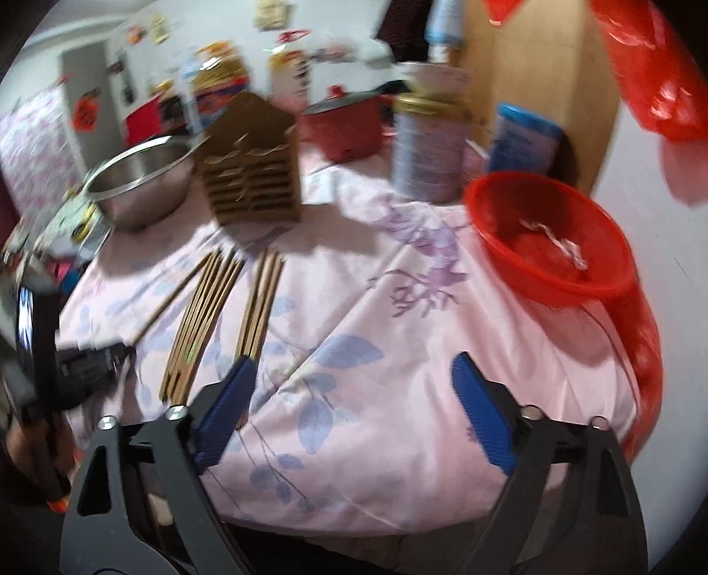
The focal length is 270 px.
Guess how far the tablecloth at pixel x=398, y=310 is from the lens. Roughly is fine. Answer in a sentence.
=> Seen from the camera, the tablecloth at pixel x=398, y=310 lies at a depth of 287 millimeters.
Find the distance between the spot at x=138, y=263 and the camera. Roughly is fine. Answer in a sentence.
=> The estimated depth of the spot at x=138, y=263 from the camera is 342 millimeters.
Which has more distance from the camera: the spot at x=297, y=350 or the spot at x=164, y=224? Answer in a sentence.
=> Of the two, the spot at x=164, y=224 and the spot at x=297, y=350, the farther is the spot at x=164, y=224.
camera to the spot at x=289, y=72 distance pls
Roughly is fine. Answer in a sentence.
=> In camera coordinates, the spot at x=289, y=72 has a depth of 477 millimeters.
Would the spot at x=241, y=211 be farther from the viewpoint than the spot at x=510, y=376?
=> yep
How much distance separates the camera from the spot at x=177, y=174? Roughly is fine. Tell me briefly.
=> The depth of the spot at x=177, y=174 is 393 millimeters.
Not the pixel distance, the real one: how far is the tablecloth at pixel x=398, y=310 from the spot at x=297, y=350? Roughly is fine. Answer in a sentence.
=> The distance separating the tablecloth at pixel x=398, y=310 and the spot at x=297, y=350 is roughly 113 millimeters.
